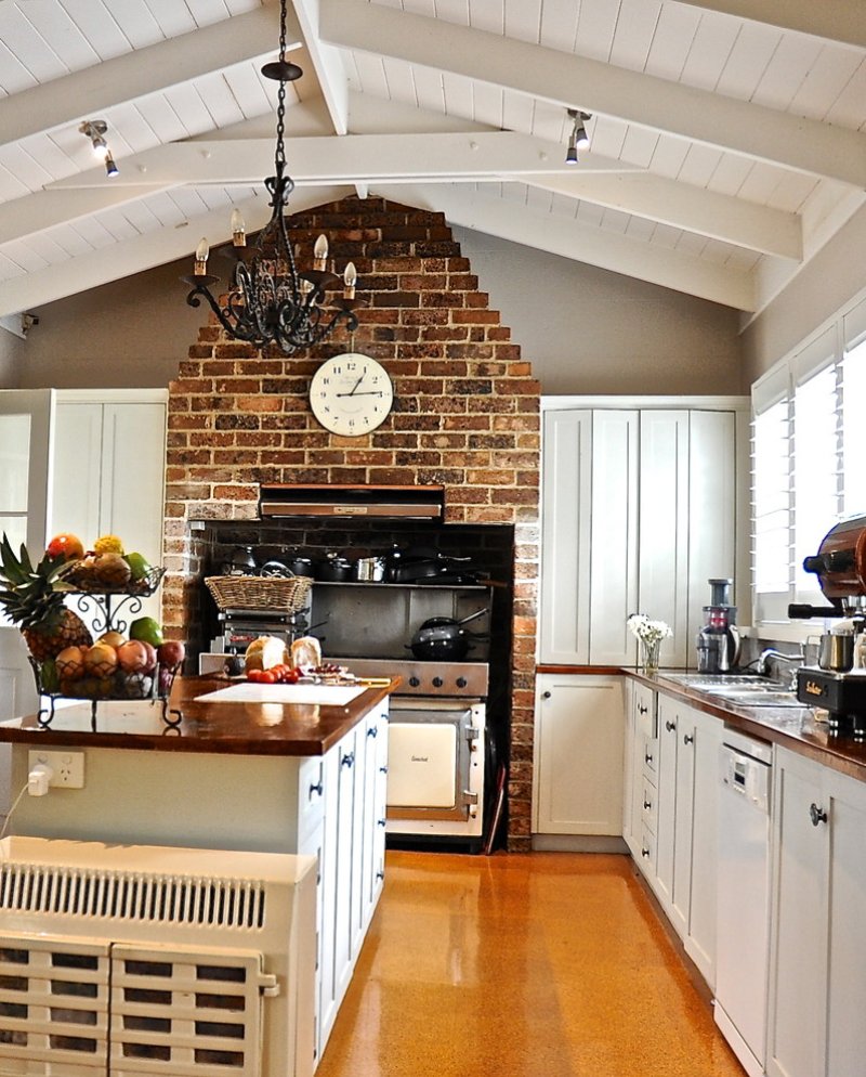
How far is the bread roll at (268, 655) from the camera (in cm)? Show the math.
Opposite edges: (244, 655), (287, 655)
Physical span ~ 15.5 cm
Apparent span = 287 - 244 = 43 px
Focal length ~ 990 px
Depth = focal length * physical span / apparent span = 990 * 15.5 / 43 = 356.9 cm
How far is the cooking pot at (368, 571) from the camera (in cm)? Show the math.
Opposite edges: (354, 569), (386, 569)
Physical span ~ 16.7 cm
Apparent span = 386 - 354 = 32 px
Depth = focal length * physical span / apparent span = 990 * 16.7 / 32 = 516.7 cm
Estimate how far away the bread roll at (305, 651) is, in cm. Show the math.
Opposite edges: (305, 636), (305, 671)
Physical span ~ 13.4 cm
Apparent span = 671 - 636 = 35 px
Depth = focal length * physical span / apparent span = 990 * 13.4 / 35 = 379.0 cm
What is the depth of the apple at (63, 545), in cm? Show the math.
Opposite edges: (46, 548), (84, 548)
Physical span ~ 8.8 cm
Apparent span = 84 - 46 = 38 px
Depth = focal length * physical span / apparent span = 990 * 8.8 / 38 = 229.3 cm
